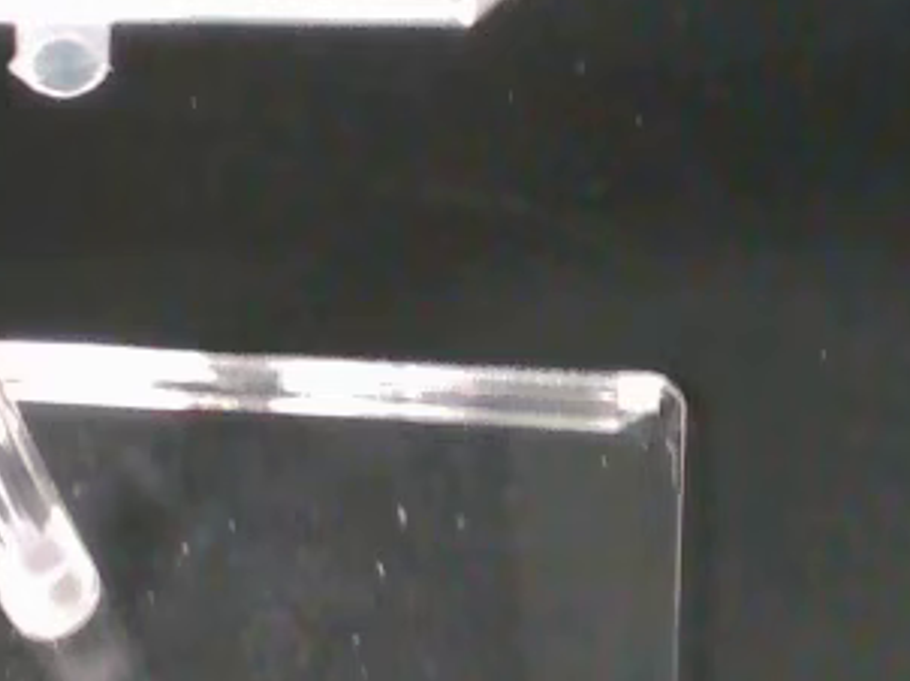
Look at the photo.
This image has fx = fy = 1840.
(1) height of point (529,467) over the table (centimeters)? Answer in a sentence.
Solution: Its height is 0.0 centimeters.
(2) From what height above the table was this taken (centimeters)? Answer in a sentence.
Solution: It's 26.5 centimeters up.
